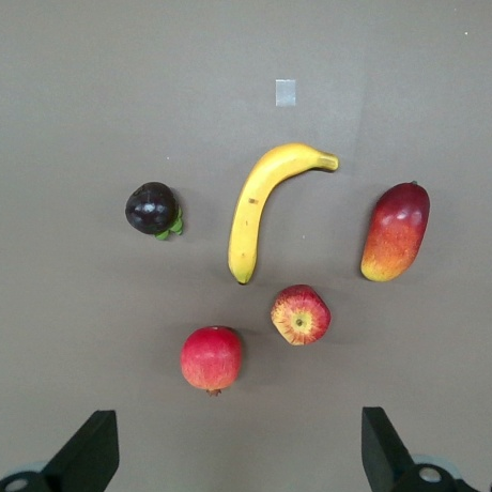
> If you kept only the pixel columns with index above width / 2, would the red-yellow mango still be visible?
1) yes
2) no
1)
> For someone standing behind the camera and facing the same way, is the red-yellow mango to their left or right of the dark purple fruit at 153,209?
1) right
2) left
1)
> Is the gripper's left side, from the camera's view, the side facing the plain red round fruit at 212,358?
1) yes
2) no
1)
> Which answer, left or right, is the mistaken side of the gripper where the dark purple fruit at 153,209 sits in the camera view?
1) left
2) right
2)
